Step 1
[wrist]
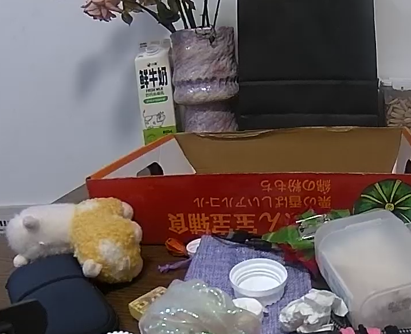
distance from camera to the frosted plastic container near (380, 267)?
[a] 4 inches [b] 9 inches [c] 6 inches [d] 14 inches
b
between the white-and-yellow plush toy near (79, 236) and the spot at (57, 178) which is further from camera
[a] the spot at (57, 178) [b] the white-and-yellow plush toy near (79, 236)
a
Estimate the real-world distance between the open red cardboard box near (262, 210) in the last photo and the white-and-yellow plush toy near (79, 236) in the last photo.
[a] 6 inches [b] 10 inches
a
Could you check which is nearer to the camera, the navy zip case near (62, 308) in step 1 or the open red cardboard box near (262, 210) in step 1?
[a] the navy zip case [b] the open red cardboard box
a
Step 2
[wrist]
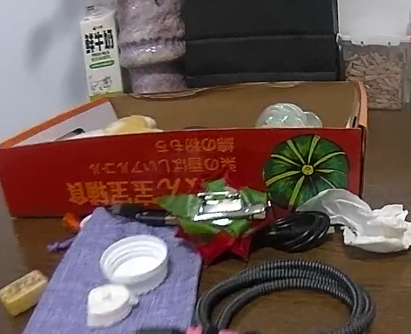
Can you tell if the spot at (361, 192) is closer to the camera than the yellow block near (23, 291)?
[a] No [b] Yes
a
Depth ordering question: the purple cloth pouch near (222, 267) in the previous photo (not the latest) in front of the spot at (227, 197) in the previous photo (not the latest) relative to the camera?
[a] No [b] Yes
b
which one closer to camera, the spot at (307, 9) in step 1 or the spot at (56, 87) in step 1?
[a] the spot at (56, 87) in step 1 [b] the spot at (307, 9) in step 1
b
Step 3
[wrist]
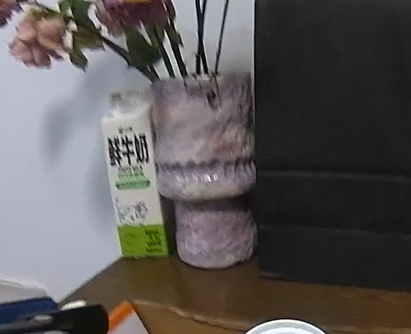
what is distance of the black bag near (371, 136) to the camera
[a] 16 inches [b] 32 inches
a
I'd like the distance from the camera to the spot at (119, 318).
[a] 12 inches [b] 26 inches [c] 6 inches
a
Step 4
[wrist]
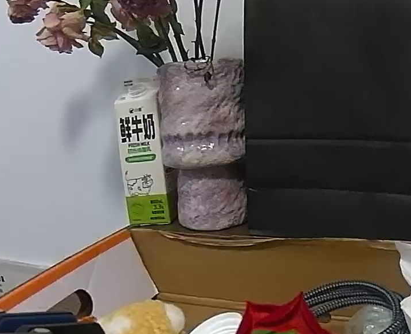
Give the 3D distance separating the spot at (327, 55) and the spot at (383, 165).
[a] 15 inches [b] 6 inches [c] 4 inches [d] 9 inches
b
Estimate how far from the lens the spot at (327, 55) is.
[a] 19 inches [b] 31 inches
a
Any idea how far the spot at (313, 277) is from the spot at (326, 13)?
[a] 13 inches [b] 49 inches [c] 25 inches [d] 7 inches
a
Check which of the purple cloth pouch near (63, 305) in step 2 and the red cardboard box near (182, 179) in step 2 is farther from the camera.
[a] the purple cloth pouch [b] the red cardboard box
b
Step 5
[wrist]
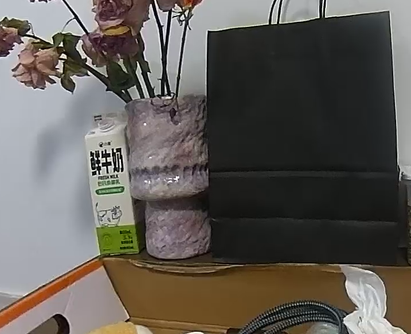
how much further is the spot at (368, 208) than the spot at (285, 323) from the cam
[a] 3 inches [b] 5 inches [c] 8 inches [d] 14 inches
c
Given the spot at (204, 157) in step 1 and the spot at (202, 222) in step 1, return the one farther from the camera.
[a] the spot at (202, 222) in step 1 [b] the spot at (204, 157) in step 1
b
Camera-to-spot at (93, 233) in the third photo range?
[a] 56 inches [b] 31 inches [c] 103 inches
b
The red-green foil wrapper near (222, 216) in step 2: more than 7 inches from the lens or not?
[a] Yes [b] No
a
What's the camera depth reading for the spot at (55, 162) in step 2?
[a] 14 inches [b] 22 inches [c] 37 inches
a
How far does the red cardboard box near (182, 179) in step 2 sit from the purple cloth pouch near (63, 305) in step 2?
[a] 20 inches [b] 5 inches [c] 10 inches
b
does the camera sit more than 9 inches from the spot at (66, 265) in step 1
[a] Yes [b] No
a
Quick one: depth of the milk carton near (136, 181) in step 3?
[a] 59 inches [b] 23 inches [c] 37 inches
b
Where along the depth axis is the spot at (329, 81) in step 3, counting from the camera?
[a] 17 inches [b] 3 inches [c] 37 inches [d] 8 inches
a
